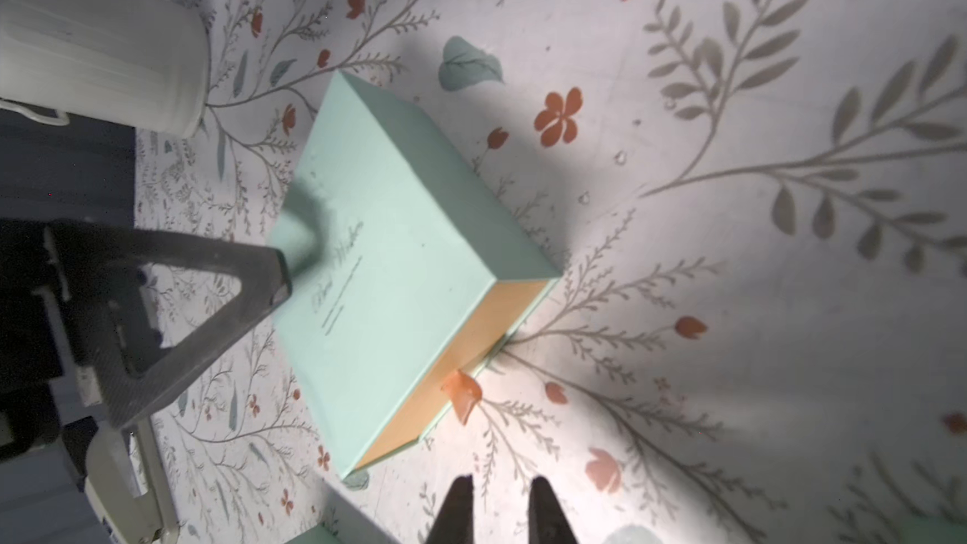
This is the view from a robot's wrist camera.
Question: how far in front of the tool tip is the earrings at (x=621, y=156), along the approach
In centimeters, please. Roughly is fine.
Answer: 5

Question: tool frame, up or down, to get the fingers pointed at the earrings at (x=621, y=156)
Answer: up

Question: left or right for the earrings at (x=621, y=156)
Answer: right

